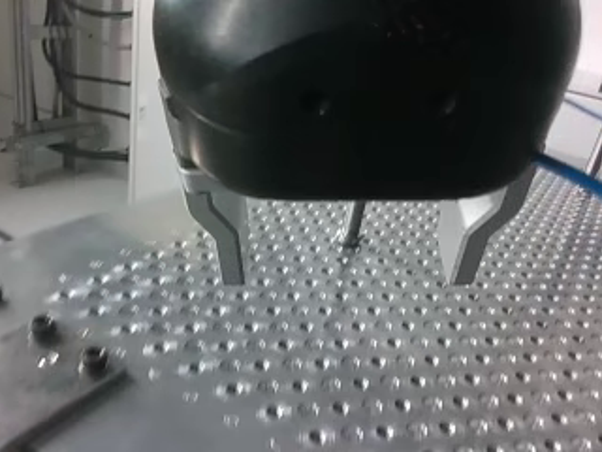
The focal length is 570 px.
- Okay, pixel (285, 306) versus the thin upright metal post seen at (354, 225): which one's closer to the camera? Format: JSON
- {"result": "pixel (285, 306)"}
- Okay, pixel (473, 371) versus pixel (587, 68): which one's closer to the camera? Format: JSON
- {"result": "pixel (473, 371)"}
- Okay, pixel (115, 49) versus pixel (380, 334): which one's closer to the camera? Format: JSON
- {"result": "pixel (380, 334)"}
- Okay, pixel (207, 411) versus pixel (548, 377): which one's closer to the camera? Format: JSON
- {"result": "pixel (207, 411)"}
- Not the pixel distance, the real one: how far is the thin upright metal post seen at (354, 225) from pixel (380, 334)? (in inches) Format: JSON
- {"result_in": 4.1}
